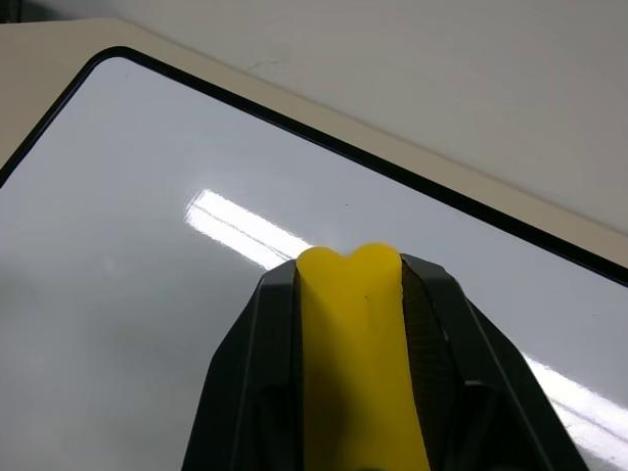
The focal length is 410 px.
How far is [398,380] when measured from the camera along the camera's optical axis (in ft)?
0.288

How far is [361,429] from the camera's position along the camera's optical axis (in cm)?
8.5

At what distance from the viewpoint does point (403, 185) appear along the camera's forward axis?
4.99 inches

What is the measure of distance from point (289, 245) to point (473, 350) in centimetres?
7.1

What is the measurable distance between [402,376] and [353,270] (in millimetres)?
26

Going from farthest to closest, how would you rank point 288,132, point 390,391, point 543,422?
1. point 288,132
2. point 390,391
3. point 543,422

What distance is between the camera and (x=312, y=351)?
0.090 metres

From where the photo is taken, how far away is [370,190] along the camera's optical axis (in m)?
0.126

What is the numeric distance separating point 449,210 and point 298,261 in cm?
5.0

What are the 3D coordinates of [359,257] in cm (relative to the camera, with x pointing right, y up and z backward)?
(1.1, -0.6, -10.0)

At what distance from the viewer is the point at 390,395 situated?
0.284 feet

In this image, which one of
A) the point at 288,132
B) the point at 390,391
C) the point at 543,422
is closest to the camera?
the point at 543,422

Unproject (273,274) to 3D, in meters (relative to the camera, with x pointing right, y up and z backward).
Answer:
(-0.009, -0.009, -0.093)

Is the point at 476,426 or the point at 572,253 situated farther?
the point at 572,253

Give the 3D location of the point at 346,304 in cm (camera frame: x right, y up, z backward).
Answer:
(0.7, -1.6, -9.3)

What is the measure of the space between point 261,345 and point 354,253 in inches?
1.61

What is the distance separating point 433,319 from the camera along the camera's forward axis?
7.3cm

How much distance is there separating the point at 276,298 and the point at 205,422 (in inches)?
1.07

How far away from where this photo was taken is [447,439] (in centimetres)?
6.7

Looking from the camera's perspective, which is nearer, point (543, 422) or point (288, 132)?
point (543, 422)

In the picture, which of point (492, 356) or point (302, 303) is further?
point (302, 303)

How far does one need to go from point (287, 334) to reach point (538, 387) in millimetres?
41

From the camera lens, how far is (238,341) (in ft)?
0.229
